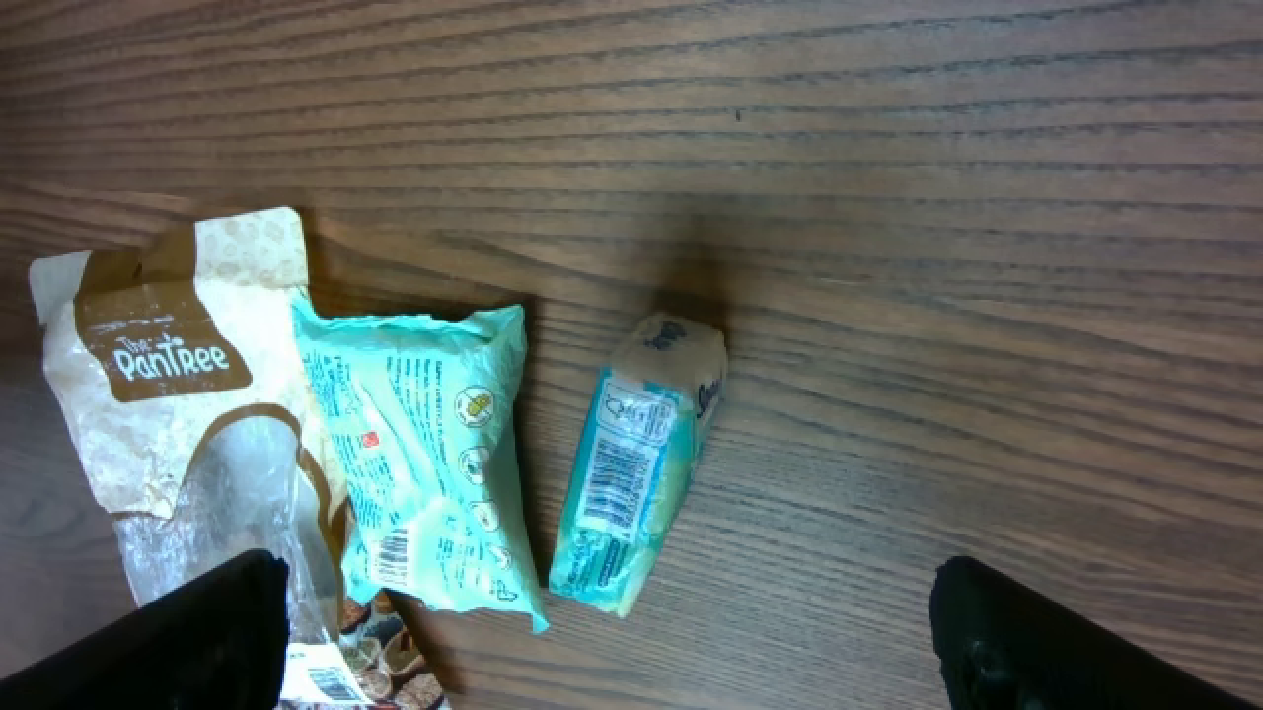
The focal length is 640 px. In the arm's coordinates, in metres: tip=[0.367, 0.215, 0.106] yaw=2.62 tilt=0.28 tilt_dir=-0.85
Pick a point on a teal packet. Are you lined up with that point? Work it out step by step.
Teal packet: at (660, 387)
Spot straight below the gripper: (695, 414)
Offset right in the picture ≈ -0.008 m
Offset up in the picture ≈ 0.007 m
Picture right, in the arm's axes = (cos(yaw), sin(yaw)) = (cos(2.62), sin(2.62)) = (-0.867, 0.498)
Picture up, in the arm's axes = (-sin(yaw), cos(yaw)) = (-0.498, -0.867)
Move = offset right × picture right + offset up × picture up = -0.008 × (-0.867, 0.498) + 0.007 × (-0.498, -0.867) = (0.003, -0.010) m
Goal = tip + move = (0.367, 0.215) + (0.003, -0.010) = (0.370, 0.205) m
Length of the move = √(0.003² + (-0.010)²) = 0.010 m
Lined up (within 0.02 m)? 0.010 < 0.02, so yes
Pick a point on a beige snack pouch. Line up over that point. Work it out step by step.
Beige snack pouch: at (172, 363)
Spot straight below the gripper: (695, 414)
Offset right in the picture ≈ -0.213 m
Offset up in the picture ≈ -0.024 m, after correcting for the viewing angle (in raw pixels, the point is above the landing spot)
Picture right, in the arm's axes = (cos(yaw), sin(yaw)) = (cos(2.62), sin(2.62)) = (-0.867, 0.498)
Picture up, in the arm's axes = (-sin(yaw), cos(yaw)) = (-0.498, -0.867)
Move = offset right × picture right + offset up × picture up = -0.213 × (-0.867, 0.498) + (-0.024) × (-0.498, -0.867) = (0.197, -0.085) m
Goal = tip + move = (0.367, 0.215) + (0.197, -0.085) = (0.564, 0.130) m
Length of the move = √(0.197² + (-0.085)²) = 0.215 m
Already lined up (within 0.02 m)? 0.215 ≥ 0.02, so no
